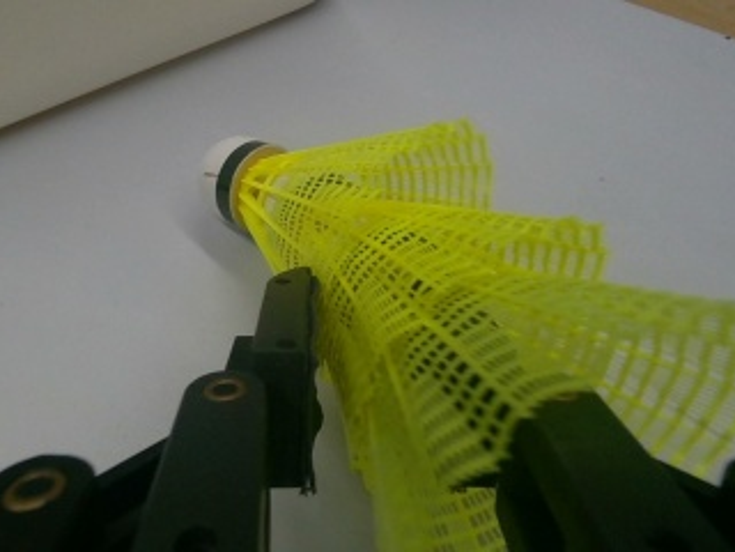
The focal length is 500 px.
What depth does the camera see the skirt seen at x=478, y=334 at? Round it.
3 inches from the camera.
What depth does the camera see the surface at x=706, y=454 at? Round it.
4 inches from the camera.
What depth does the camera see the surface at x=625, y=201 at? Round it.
7 inches from the camera.
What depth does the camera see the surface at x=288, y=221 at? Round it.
5 inches from the camera.
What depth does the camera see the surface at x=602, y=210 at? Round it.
7 inches from the camera.
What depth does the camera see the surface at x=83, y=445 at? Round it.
4 inches from the camera.
